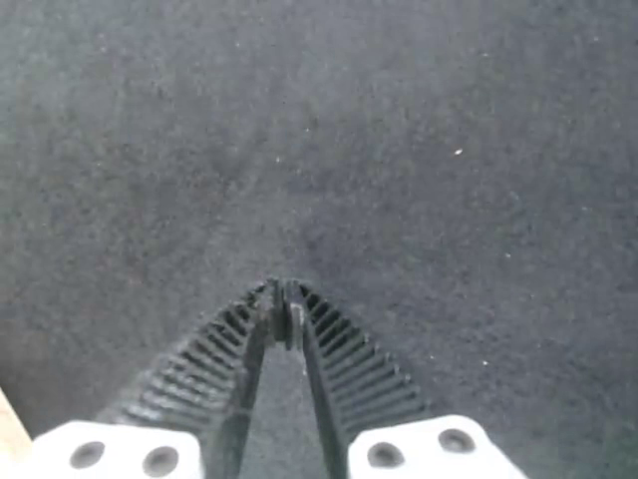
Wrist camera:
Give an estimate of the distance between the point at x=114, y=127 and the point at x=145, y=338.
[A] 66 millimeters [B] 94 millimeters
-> [A] 66 millimeters
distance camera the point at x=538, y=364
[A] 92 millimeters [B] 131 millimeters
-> [B] 131 millimeters
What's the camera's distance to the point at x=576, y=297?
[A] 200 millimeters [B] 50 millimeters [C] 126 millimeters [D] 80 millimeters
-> [C] 126 millimeters
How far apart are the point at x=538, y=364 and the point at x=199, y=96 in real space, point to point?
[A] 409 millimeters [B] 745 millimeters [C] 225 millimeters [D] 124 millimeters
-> [D] 124 millimeters
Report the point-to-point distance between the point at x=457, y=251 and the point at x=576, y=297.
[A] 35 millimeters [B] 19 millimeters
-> [A] 35 millimeters
